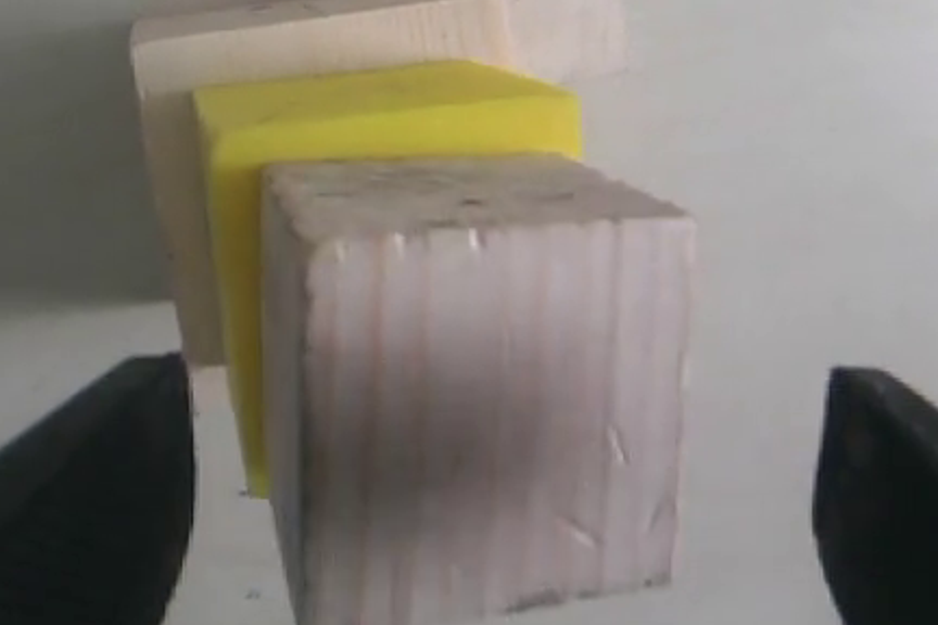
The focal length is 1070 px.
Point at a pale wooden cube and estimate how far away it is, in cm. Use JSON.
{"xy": [476, 317], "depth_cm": 12.4}
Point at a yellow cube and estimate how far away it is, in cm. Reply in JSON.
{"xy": [457, 107], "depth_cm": 17.3}
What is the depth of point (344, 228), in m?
0.124
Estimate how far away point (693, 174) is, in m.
0.347
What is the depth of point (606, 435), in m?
0.133
